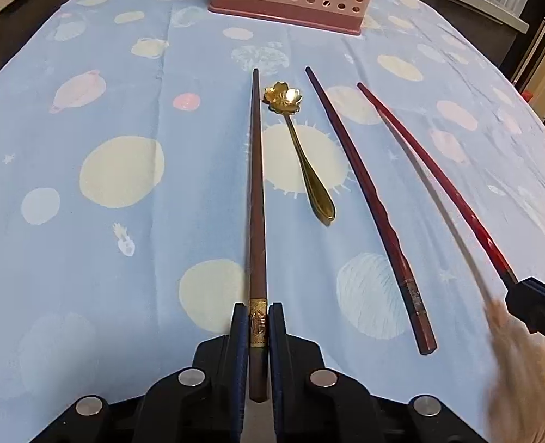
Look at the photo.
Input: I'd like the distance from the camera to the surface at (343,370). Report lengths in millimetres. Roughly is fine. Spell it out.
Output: One hundred thirty-four millimetres
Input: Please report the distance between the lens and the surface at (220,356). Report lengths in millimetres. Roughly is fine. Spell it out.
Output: Eighty-nine millimetres
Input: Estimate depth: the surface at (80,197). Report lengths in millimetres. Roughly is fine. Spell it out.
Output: One hundred fifty-nine millimetres
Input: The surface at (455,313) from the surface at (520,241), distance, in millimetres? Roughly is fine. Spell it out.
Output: One hundred six millimetres
